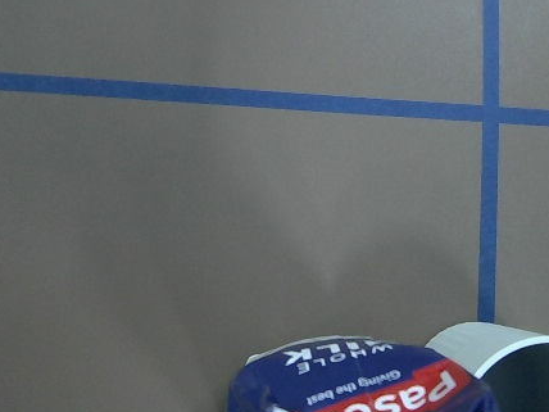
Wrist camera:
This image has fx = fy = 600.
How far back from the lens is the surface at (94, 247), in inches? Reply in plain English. Approximately 13.1in.
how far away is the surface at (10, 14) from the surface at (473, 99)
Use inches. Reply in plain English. I get 10.5in.
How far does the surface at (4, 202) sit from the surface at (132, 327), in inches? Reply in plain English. Approximately 3.8in.
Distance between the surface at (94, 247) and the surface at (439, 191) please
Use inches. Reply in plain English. It comes to 7.6in.
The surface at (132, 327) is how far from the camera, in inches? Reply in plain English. 12.9in from the camera.
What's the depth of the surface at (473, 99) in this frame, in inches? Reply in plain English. Its depth is about 13.4in.
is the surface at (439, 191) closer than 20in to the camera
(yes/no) yes
